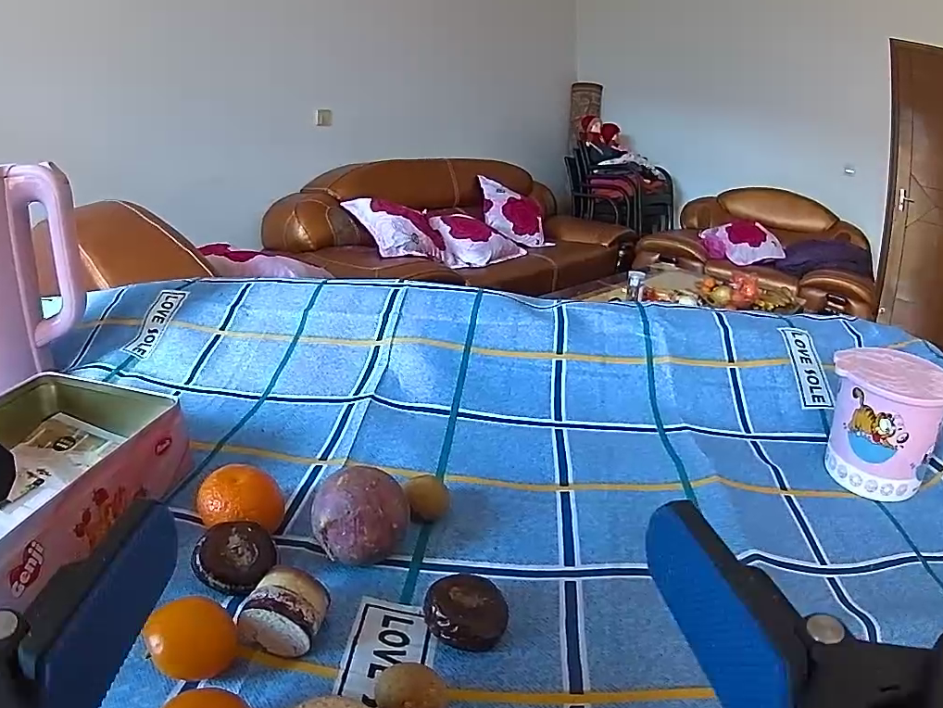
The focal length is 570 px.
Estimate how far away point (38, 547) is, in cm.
21.8
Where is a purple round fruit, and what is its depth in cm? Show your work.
Location: (358, 510)
Opposite edges: (315, 537), (403, 493)
Size in pixels = √((403 − 315)² + (537 − 493)²) = 98 px
Actual size ≈ 4.7 cm
Depth = focal length × actual size / size in pixels = 570 × 4.7 / 98 = 27.3 cm
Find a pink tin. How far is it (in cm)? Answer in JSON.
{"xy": [894, 401], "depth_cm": 26.4}
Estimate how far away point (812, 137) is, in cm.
310.7
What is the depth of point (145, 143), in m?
2.213
